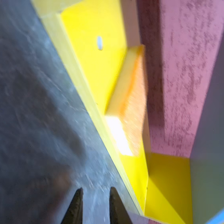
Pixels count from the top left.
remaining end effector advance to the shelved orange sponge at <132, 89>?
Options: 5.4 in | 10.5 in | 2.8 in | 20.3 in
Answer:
2.8 in
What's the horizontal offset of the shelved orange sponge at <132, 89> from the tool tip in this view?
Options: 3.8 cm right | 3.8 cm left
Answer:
3.8 cm right
